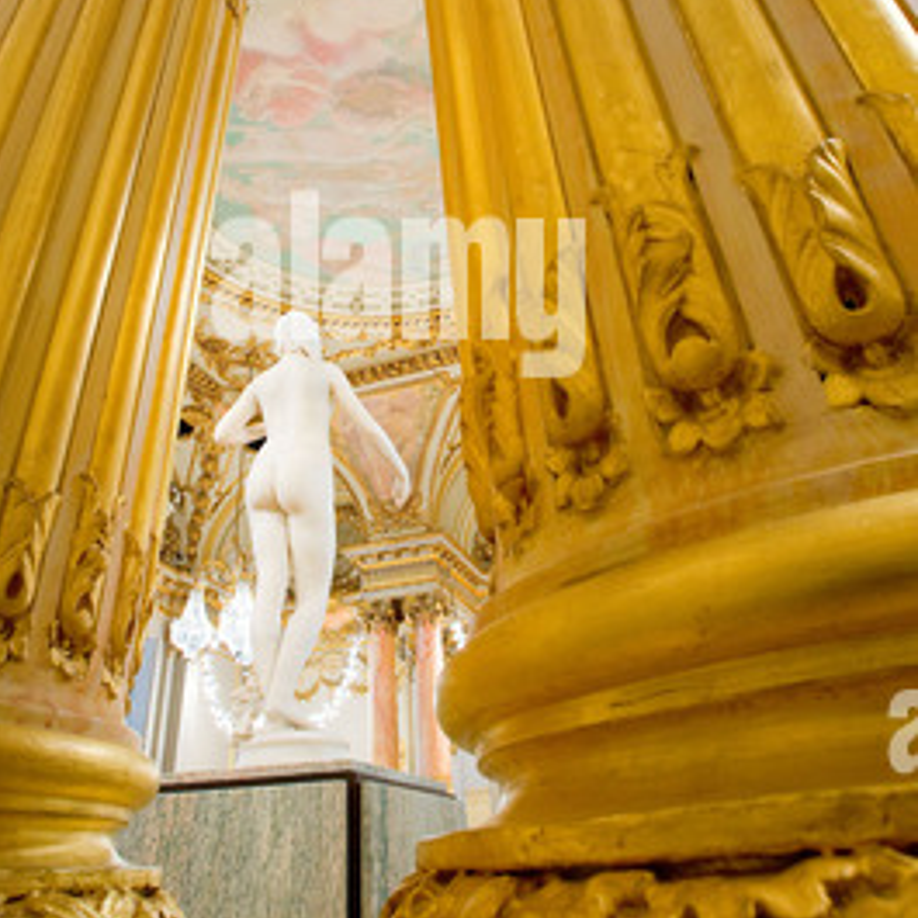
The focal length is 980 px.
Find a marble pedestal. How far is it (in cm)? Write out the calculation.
Position in the image: (292, 867)
Opposite edges: (119, 850), (462, 826)
Size in the image = √((462 − 119)² + (850 − 826)²) = 344 px
Actual size ≈ 103.0 cm
Distance = focal length × actual size / size in the image = 980 × 103.0 / 344 = 293.4 cm
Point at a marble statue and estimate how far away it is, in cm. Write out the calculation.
Position in the image: (296, 504)
Opposite edges: (282, 729), (306, 316)
Size in the image = √((306 − 282)² + (729 − 316)²) = 414 px
Actual size ≈ 165.3 cm
Distance = focal length × actual size / size in the image = 980 × 165.3 / 414 = 391.3 cm
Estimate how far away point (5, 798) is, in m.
1.649
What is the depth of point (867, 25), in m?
1.498
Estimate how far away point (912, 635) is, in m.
1.257
